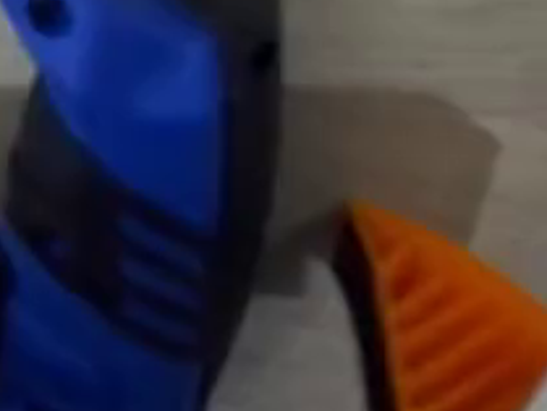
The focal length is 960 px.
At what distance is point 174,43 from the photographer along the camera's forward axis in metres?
0.166

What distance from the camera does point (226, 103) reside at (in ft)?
0.571

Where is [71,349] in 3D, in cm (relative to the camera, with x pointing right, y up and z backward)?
(-3.9, -2.8, -18.3)

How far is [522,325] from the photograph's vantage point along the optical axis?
0.166 m

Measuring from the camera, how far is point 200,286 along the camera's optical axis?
0.556ft

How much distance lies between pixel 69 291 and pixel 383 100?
0.074 m

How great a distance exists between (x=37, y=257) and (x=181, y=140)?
34mm

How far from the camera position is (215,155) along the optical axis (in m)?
0.157

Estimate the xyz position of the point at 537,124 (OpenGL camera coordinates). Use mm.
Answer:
(52, 16, -204)

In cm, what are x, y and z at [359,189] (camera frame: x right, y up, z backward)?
(1.7, 0.3, -20.7)

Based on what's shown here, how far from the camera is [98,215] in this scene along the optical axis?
0.159 metres

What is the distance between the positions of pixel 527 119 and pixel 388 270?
0.049 m

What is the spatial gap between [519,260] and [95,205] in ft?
0.345

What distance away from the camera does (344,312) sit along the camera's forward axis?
8.86 inches

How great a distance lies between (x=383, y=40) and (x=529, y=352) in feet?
0.212

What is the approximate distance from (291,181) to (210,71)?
0.041m

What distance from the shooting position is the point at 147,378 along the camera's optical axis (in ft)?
0.605

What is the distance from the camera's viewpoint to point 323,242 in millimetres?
214
